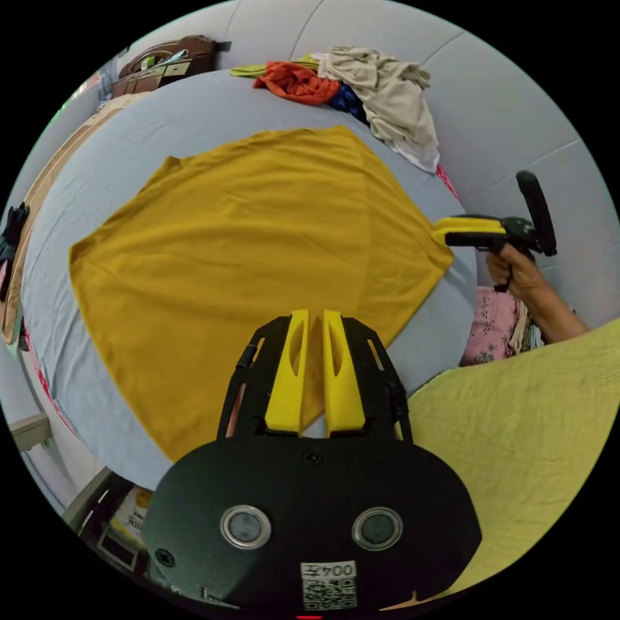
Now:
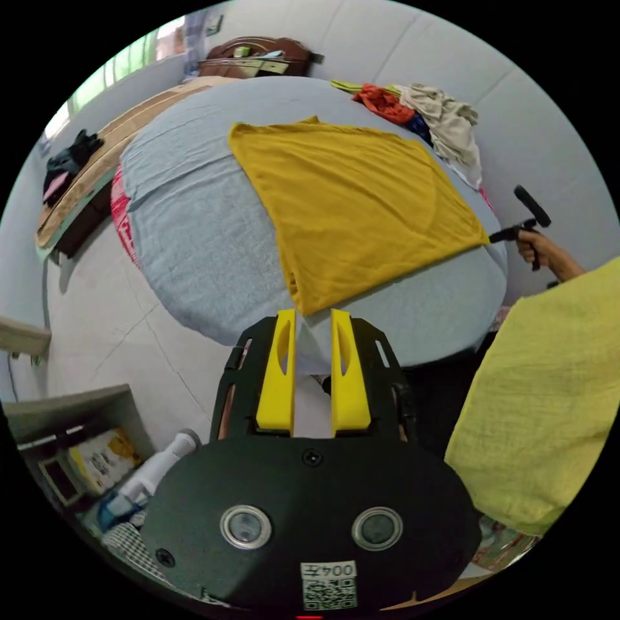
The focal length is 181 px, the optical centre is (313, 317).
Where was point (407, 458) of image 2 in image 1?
on the gripper
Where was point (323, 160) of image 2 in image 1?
[170, 270]
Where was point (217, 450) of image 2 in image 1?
on the gripper
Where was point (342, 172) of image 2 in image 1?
[199, 285]
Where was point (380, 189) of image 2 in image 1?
[264, 288]
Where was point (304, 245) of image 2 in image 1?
[187, 441]
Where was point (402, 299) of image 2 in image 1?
hidden
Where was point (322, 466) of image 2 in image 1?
on the gripper
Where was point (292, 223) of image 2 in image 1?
[165, 419]
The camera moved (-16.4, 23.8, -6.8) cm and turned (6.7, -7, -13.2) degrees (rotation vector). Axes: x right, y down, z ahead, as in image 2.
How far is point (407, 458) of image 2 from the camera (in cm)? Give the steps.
Match in image 1: it moves with the camera, so can't triangulate
Depth ≈ 4.4 cm
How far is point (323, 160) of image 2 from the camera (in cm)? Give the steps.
Match in image 1: (170, 270)
Lens distortion: too large to triangulate
Depth ≈ 28.3 cm
